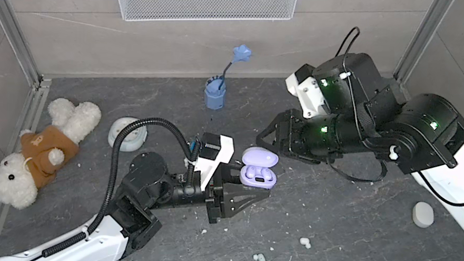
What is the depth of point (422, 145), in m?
0.40
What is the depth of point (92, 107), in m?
0.98
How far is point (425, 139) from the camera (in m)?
0.40
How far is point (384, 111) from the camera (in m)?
0.46
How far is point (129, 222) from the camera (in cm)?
59.5
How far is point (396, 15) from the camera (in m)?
1.10
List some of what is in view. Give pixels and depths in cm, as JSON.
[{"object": "blue cup holder", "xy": [216, 86], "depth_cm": 108.8}, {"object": "white plush bear toy", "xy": [72, 122], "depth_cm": 98.6}]
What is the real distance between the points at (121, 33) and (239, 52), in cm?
39.2
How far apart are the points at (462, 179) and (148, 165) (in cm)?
39.2
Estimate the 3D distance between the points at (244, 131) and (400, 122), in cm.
69.6
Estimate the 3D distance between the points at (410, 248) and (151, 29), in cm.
87.5
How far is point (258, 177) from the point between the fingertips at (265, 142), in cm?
6.2
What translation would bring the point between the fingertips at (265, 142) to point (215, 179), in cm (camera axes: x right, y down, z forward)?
-8.6, 5.7, -2.9
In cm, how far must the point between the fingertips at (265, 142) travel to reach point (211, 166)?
11.5
